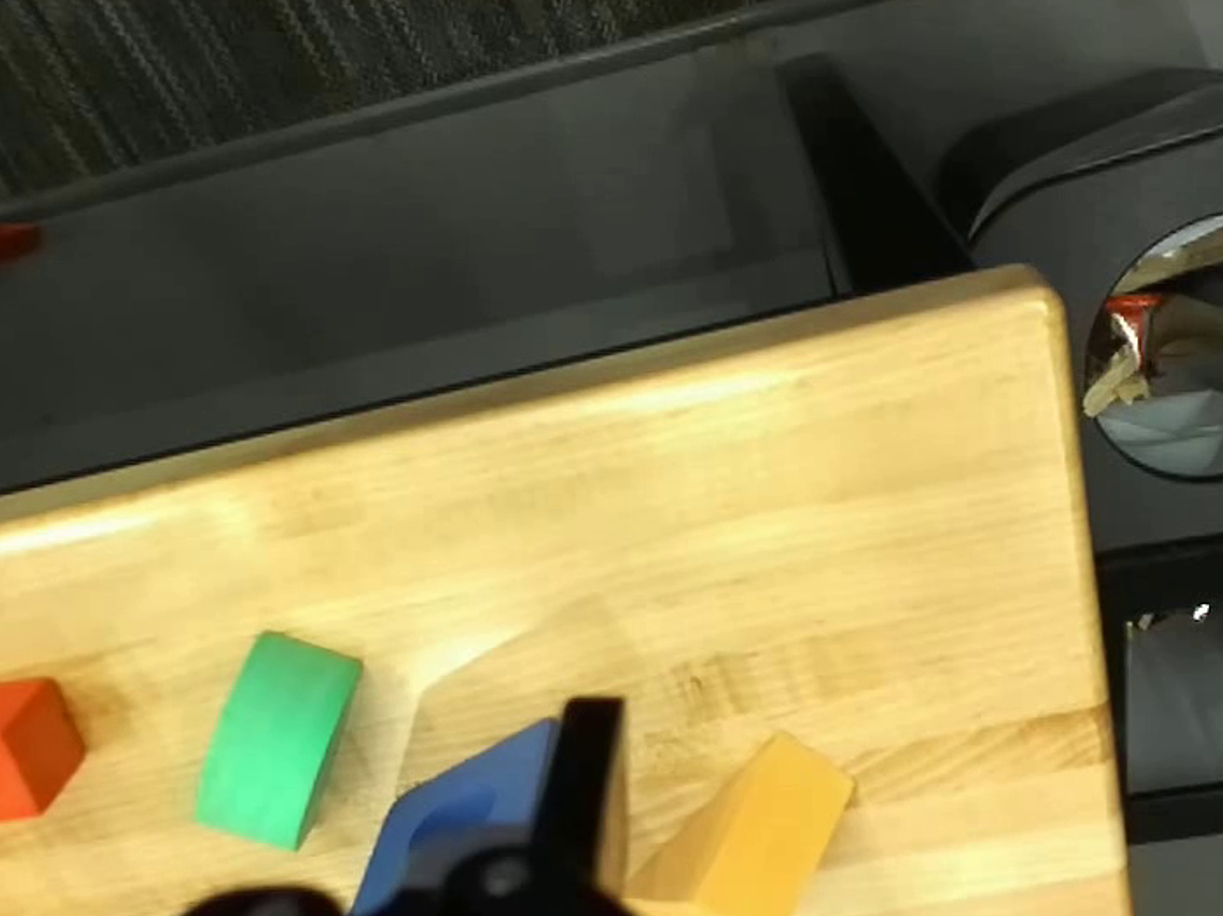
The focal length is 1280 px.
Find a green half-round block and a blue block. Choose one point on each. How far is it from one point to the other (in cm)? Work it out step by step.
Green half-round block: at (291, 690), depth ≈ 43.9 cm
Blue block: at (485, 794), depth ≈ 44.9 cm
Offset in the image plane ≈ 7.4 cm
Depth offset = 44.9 − 43.9 = 1.0 cm
Total distance = √(offset in the image plane² + depth offset²) = √(7.4² + 1.0²) = 7.5 cm
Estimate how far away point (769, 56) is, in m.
1.264
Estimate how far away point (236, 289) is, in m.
1.387
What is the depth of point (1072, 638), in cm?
46.0
